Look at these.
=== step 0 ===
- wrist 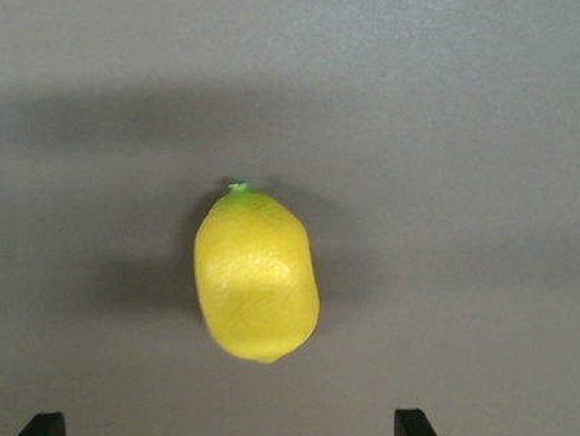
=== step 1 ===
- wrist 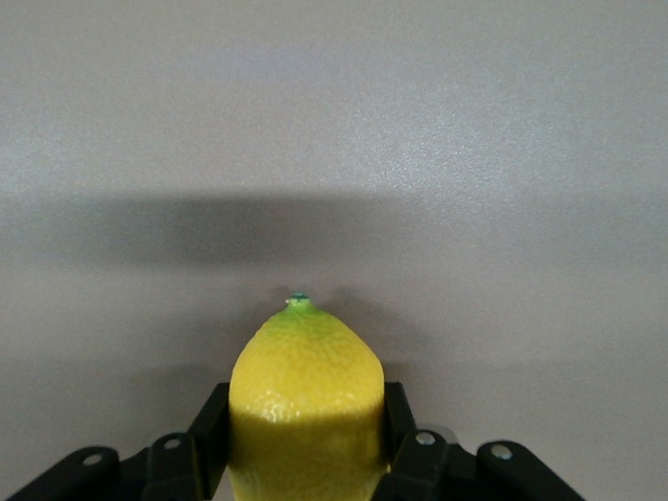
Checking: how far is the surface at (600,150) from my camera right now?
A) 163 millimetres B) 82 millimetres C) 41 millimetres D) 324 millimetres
A
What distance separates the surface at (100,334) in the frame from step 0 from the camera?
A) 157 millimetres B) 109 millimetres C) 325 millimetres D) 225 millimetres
C
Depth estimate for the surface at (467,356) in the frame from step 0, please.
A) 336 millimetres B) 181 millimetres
A
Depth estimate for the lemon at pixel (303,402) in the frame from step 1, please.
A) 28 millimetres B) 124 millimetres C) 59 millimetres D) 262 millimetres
B
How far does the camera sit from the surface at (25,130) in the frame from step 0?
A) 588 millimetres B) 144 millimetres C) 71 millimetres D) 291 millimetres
D
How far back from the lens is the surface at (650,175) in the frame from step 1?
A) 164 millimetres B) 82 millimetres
A
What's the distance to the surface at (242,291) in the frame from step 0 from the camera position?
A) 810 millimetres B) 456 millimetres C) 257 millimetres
C
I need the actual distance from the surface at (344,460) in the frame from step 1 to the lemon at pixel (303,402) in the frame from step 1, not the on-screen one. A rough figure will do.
22 millimetres
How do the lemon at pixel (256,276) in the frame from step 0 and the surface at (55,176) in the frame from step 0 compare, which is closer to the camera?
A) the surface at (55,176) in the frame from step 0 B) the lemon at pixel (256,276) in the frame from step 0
B
